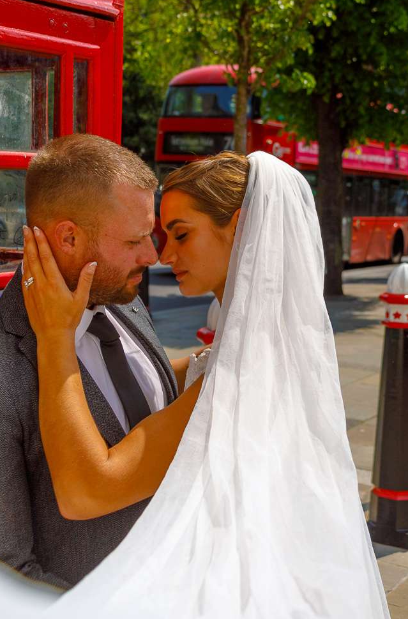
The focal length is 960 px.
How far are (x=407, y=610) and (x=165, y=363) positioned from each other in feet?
8.33

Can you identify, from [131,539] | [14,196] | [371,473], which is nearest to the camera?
[131,539]

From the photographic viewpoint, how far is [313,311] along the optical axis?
2.03 metres

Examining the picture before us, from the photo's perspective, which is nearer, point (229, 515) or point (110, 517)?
point (229, 515)

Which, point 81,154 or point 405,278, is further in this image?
point 405,278

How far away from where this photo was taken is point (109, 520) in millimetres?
2045

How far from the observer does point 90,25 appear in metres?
2.68

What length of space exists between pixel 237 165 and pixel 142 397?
554 millimetres

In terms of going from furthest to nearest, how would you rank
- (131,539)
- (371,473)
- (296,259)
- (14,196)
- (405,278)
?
(371,473)
(405,278)
(14,196)
(296,259)
(131,539)

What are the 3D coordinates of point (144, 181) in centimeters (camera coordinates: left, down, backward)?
(13, -27, -202)

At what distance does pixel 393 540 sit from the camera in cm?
510

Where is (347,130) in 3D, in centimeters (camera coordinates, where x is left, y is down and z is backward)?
(-225, -281, -1501)

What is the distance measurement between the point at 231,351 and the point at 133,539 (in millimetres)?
442

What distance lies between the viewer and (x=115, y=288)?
2.02 m

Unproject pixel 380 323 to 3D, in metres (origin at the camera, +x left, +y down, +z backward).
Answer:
(-2.37, 0.18, -12.94)

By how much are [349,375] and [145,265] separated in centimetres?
778

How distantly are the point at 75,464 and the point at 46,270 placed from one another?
0.38 metres

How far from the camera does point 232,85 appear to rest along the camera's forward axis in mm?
15176

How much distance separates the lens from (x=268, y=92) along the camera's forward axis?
15.1 metres

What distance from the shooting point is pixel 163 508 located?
5.75ft

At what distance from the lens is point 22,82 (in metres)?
2.55

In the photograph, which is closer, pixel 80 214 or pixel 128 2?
pixel 80 214

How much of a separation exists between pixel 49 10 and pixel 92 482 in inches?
53.7
